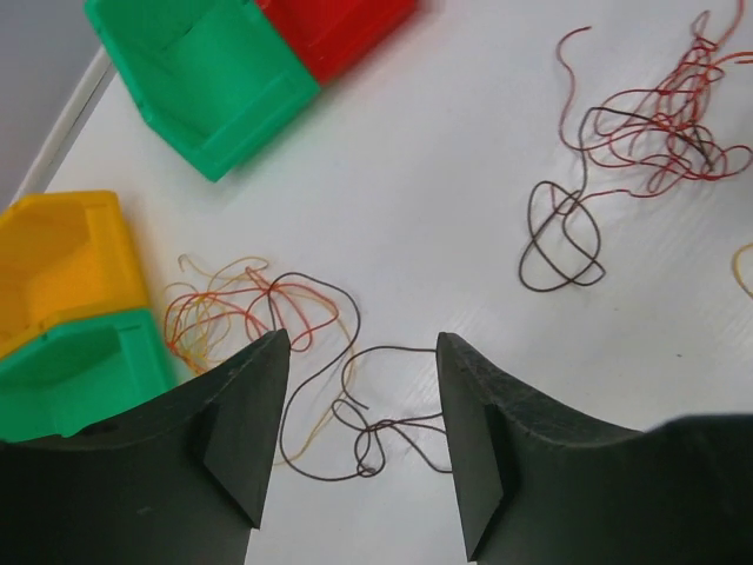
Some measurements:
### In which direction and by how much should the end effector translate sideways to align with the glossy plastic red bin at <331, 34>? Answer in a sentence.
With respect to the gripper tips, the lateral displacement of the glossy plastic red bin at <331, 34> is 2.9 cm to the left.

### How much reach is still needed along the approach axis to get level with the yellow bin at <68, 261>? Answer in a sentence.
The yellow bin at <68, 261> lies ahead of the gripper tips, along the gripper axis, by 23.5 cm.

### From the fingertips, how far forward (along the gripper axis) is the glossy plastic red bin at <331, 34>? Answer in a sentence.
Along the tool axis, the glossy plastic red bin at <331, 34> sits beyond the tool tip by 28.0 cm.

